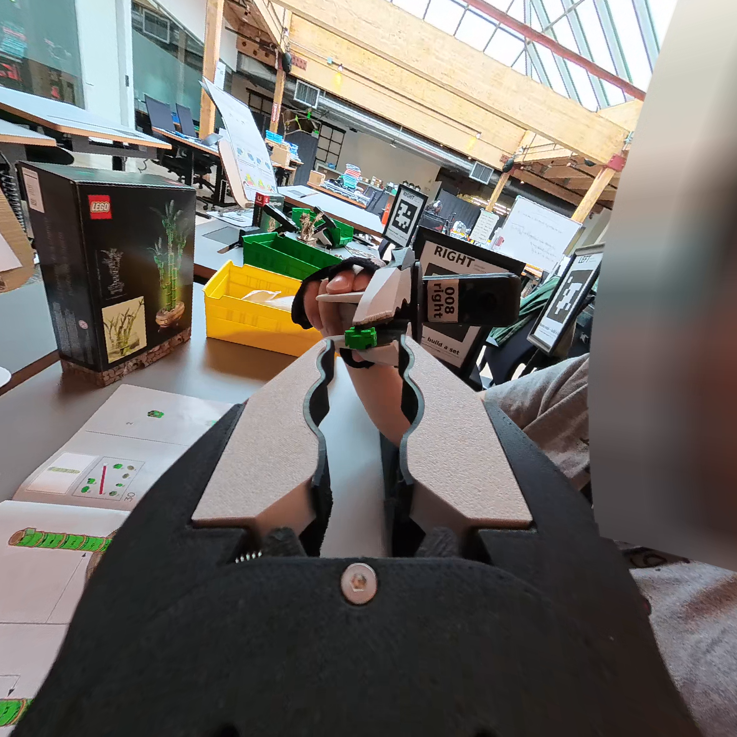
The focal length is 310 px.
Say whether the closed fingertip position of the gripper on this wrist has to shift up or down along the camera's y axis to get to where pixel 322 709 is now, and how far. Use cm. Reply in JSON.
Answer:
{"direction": "down", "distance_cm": 5.7}

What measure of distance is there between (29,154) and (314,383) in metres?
2.831

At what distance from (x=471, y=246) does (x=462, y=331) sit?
19.7 cm

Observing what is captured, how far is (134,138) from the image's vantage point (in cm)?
218.4

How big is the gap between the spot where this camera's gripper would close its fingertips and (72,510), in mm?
349

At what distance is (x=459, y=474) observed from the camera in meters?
0.072

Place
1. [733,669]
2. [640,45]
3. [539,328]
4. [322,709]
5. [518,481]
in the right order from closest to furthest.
1. [322,709]
2. [518,481]
3. [733,669]
4. [539,328]
5. [640,45]

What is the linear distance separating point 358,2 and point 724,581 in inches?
277.05

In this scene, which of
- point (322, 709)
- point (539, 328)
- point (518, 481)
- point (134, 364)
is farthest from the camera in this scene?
point (539, 328)

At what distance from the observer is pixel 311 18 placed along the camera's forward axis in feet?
15.420

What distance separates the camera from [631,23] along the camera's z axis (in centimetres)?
462.7

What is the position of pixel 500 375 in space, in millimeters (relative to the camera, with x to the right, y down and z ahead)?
(649, 37, 1523)

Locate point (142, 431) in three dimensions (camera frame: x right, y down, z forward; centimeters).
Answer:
(-29.3, 8.2, 40.0)

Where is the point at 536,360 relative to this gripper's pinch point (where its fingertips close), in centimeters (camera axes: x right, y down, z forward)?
(53.5, -1.2, 83.4)

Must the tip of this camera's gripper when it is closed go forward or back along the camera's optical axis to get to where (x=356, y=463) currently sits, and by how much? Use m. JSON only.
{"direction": "forward", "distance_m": 0.325}

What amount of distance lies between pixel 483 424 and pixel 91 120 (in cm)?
342.0

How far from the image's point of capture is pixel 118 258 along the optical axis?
1.255 ft

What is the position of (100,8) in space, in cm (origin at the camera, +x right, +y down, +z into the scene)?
(-373.8, -502.3, 431.1)

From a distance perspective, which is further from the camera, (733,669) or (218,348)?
(218,348)

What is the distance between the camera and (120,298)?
16.06 inches

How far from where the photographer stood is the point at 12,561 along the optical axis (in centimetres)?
25.5

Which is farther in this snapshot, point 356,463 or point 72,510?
point 356,463

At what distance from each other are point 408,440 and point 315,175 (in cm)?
437.6

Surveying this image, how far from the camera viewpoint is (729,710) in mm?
199

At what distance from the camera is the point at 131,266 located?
1.328ft

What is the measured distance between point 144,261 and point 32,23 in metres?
6.184

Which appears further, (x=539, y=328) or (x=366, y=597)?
(x=539, y=328)
